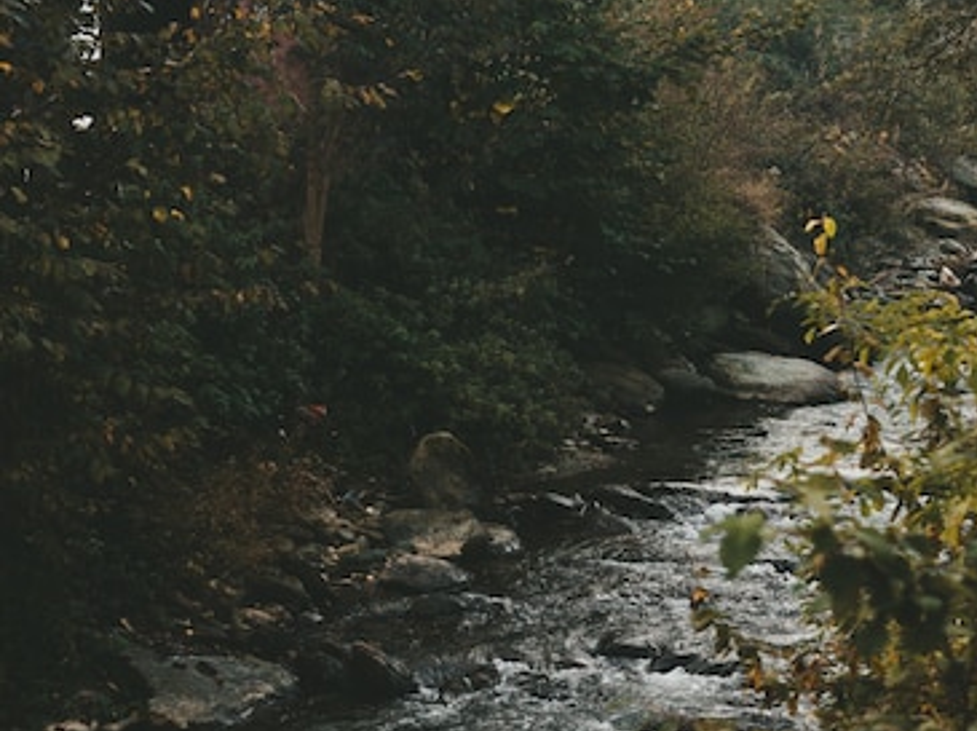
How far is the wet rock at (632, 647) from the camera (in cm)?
1046.9
